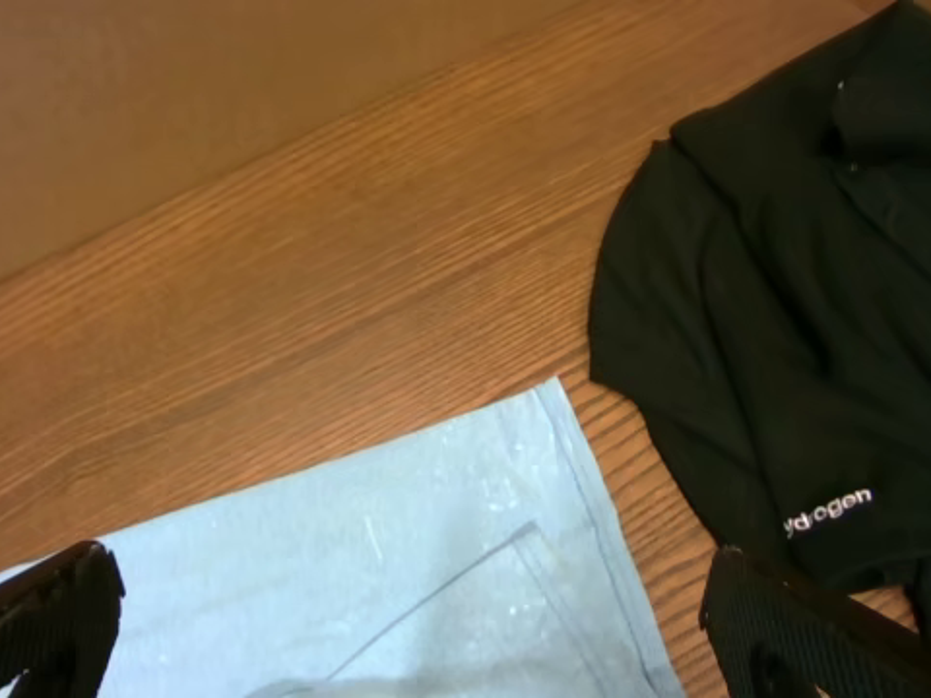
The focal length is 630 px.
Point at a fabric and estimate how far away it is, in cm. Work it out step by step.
Location: (414, 571)
Opposite edges: (101, 539), (621, 539)
Apparent span = 621 − 101 = 520 px
True span ≈ 29.1 cm
Depth = focal length × true span / apparent span = 630 × 29.1 / 520 = 35.3 cm
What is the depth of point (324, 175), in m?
0.462
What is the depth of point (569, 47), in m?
0.492
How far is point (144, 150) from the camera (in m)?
0.425
